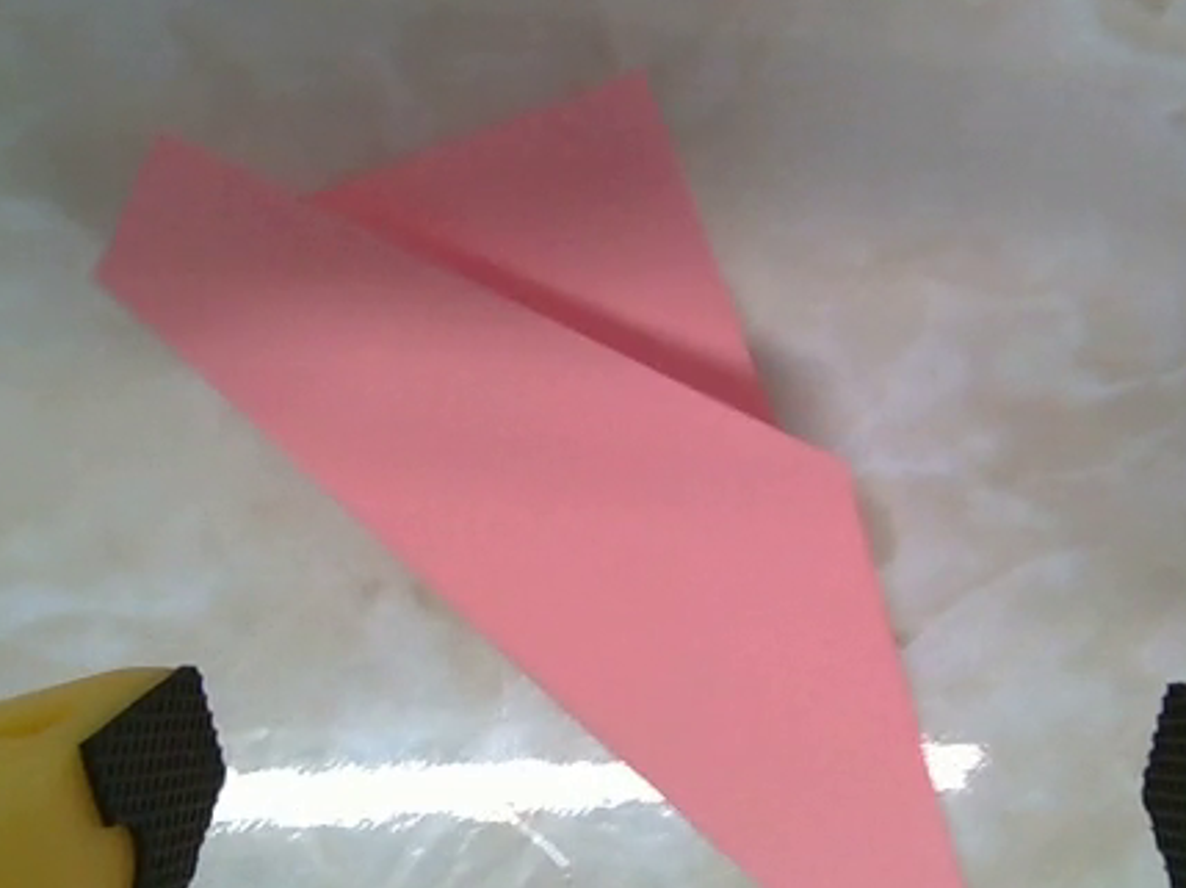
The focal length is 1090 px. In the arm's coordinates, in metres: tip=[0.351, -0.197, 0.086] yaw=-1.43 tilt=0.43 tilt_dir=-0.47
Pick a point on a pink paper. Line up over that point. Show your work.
Pink paper: pixel (651, 546)
Going straight down, the gripper lands at: (557, 512)
Error right in the picture ≈ 0.014 m
Error up in the picture ≈ -0.006 m
Picture right, in the arm's axes = (cos(yaw), sin(yaw)) = (cos(-1.43), sin(-1.43)) = (0.140, -0.990)
Picture up, in the arm's axes = (-sin(yaw), cos(yaw)) = (0.990, 0.140)
Move = error right · picture right + error up · picture up = 0.014 · (0.140, -0.990) + (-0.006) · (0.990, 0.140) = (-0.004, -0.015) m
New position = tip + move = (0.351, -0.197) + (-0.004, -0.015) = (0.347, -0.212) m
Distance to move = √((-0.004)² + (-0.015)²) = 0.016 m
Lined up before the move (within 0.02 m)? 0.016 < 0.02, so yes
